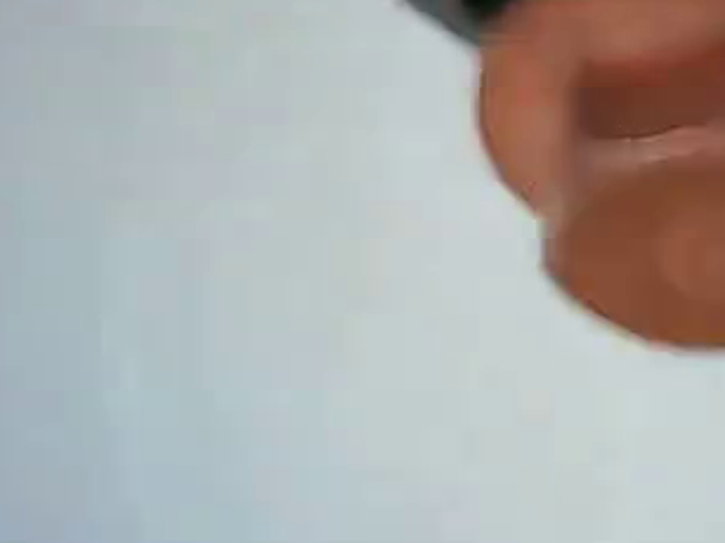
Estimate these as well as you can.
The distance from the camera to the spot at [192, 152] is 23.8 centimeters.
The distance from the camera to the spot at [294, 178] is 23.8 centimeters.
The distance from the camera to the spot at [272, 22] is 23.1 centimeters.
